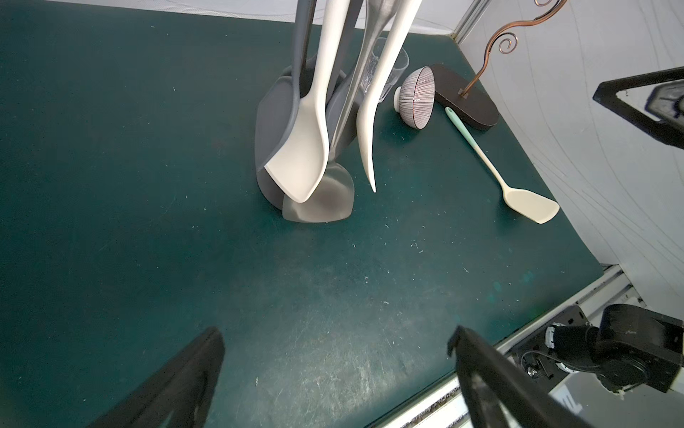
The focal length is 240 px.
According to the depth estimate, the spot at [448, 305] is 388 mm from the camera.
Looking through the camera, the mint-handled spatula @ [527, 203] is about 493 mm away.
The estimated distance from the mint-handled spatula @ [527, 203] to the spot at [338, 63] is 496 mm.
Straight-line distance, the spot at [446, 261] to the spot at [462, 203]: 131 mm.
